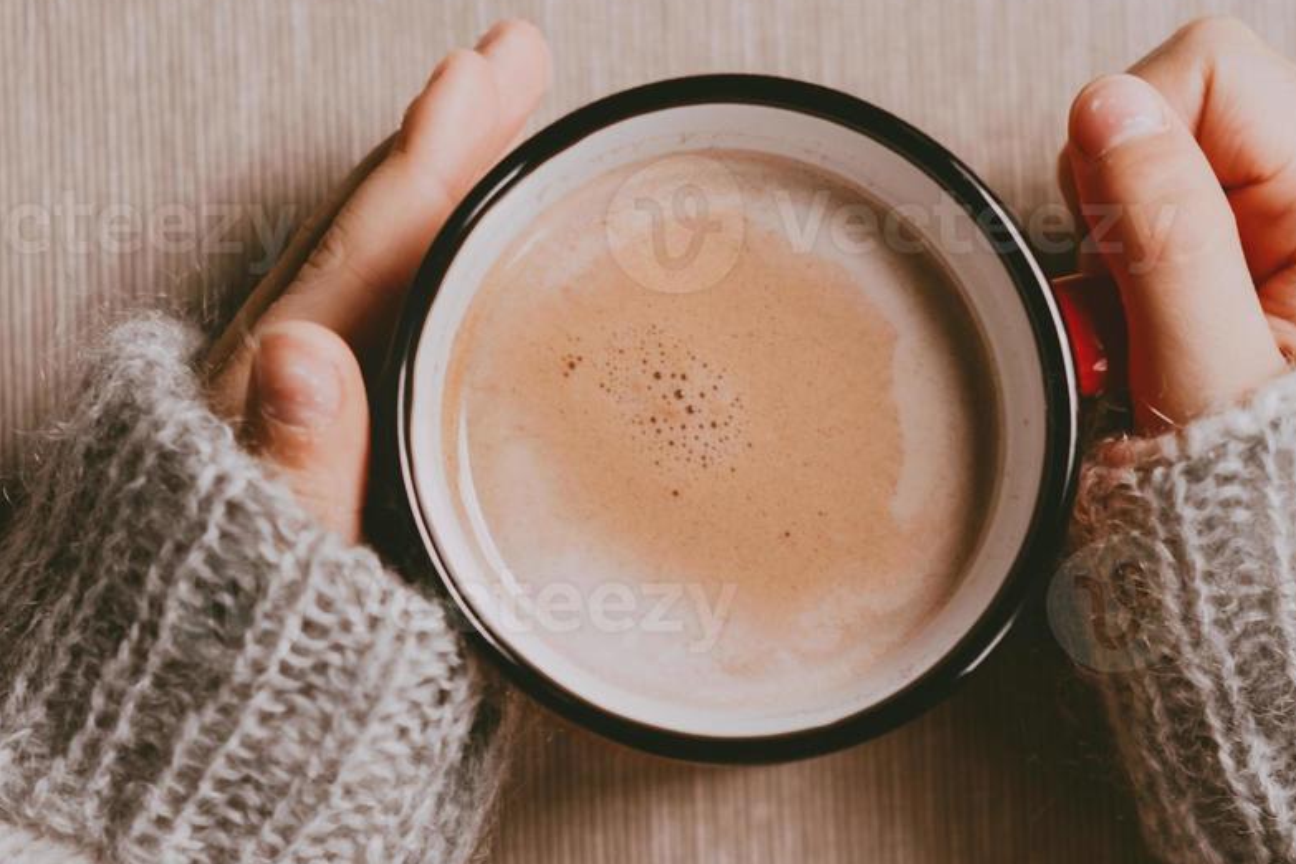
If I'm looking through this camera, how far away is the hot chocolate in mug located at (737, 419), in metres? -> 0.272 m
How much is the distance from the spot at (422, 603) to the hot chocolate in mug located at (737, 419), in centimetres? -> 4.7 cm
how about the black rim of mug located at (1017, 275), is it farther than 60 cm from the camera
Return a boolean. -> False
